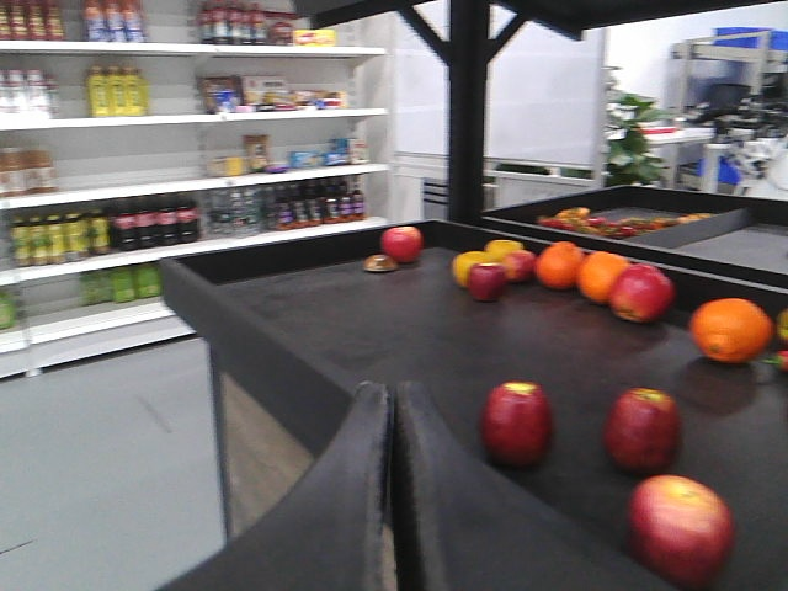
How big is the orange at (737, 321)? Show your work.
Real size ≈ 9.4 cm
Endpoints: (705, 354), (755, 304)
Size in pixels = sqrt((755 - 705)^2 + (354 - 304)^2) = 71 px
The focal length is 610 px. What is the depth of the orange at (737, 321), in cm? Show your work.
Depth = focal length * real size / size in pixels = 610 * 9.4 / 71 = 80.8 cm
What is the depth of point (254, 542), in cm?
6.7
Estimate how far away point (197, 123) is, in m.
3.033
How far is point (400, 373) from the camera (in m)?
0.840
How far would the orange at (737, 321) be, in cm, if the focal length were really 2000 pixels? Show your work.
Depth = focal length * real size / size in pixels = 2000 * 9.4 / 71 = 264.8 cm
